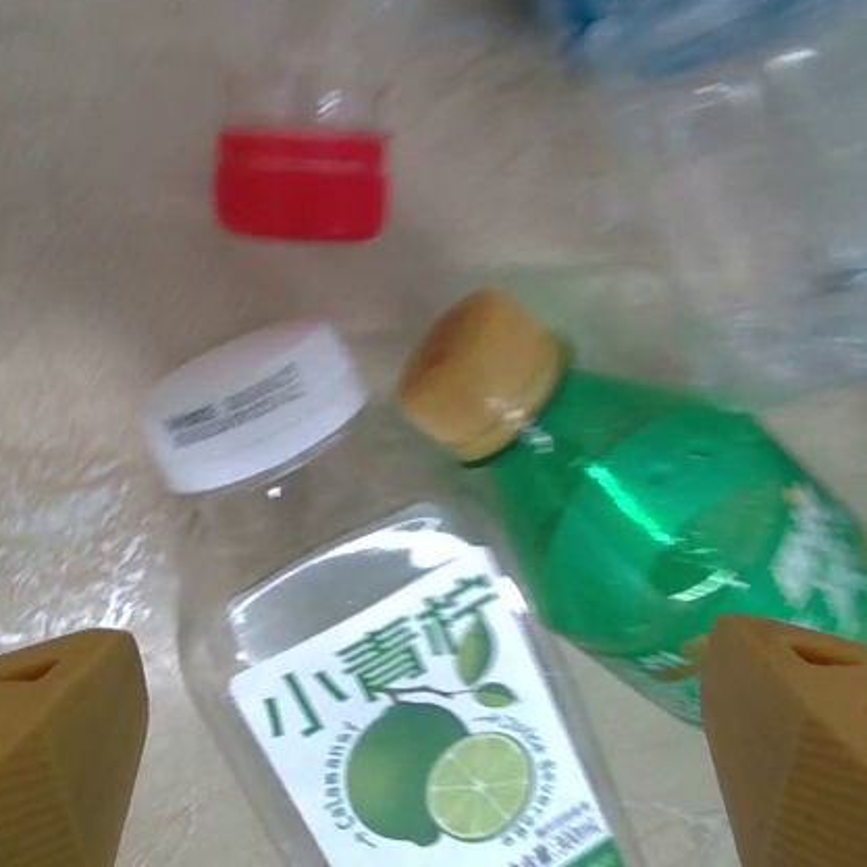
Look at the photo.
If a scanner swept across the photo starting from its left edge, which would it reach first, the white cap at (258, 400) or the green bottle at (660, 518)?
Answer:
The white cap.
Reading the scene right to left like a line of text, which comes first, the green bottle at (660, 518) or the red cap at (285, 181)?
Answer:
The green bottle.
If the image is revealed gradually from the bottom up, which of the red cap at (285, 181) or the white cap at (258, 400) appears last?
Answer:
The red cap.
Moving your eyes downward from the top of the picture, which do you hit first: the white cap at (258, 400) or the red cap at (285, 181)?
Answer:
The red cap.
